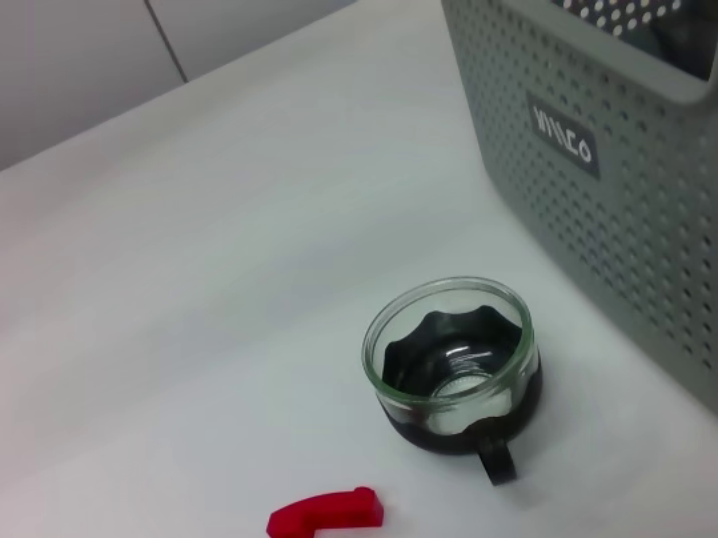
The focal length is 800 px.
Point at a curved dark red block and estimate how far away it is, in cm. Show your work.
Pixel: (353, 509)
Edge pixels: (269, 535), (378, 501)
Size in the image = sqrt((378 - 269)^2 + (535 - 501)^2) = 114 px
Physical size: about 4.9 cm
Depth = focal length * physical size / size in the image = 800 * 4.9 / 114 = 34.4 cm
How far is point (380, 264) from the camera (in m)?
0.48
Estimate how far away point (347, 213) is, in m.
0.52
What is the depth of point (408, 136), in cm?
56.8
